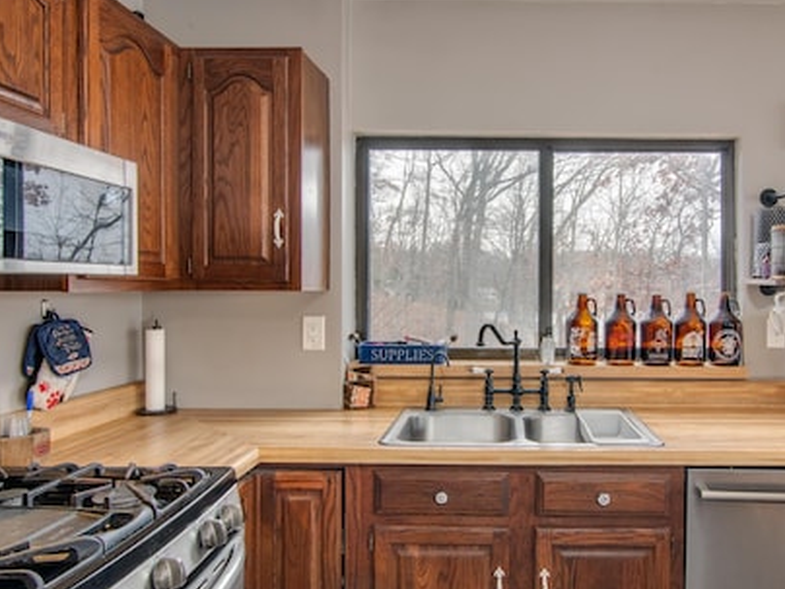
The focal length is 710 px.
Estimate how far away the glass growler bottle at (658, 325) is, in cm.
260.2
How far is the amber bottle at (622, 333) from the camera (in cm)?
261.7
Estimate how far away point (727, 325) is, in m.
2.602
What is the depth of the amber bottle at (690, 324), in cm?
260.4
